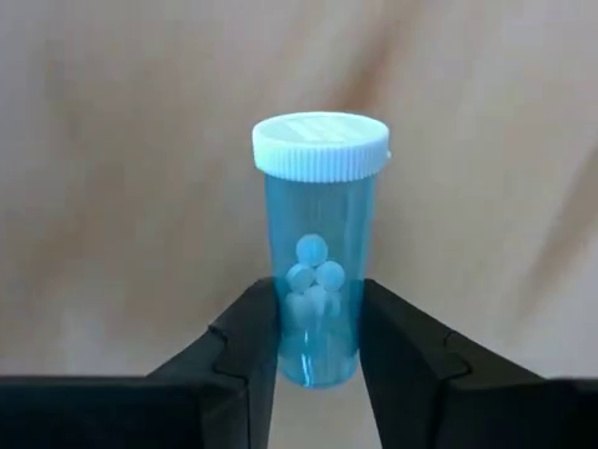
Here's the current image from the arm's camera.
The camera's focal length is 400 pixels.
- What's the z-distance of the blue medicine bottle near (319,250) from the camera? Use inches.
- 3.4 in.
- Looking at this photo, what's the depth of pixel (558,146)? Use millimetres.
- 150 mm.
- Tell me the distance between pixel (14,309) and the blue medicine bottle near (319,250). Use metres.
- 0.080 m.
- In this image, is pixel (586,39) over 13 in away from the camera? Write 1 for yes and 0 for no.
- 0
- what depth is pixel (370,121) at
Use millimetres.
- 89 mm.
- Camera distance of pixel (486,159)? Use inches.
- 5.5 in.
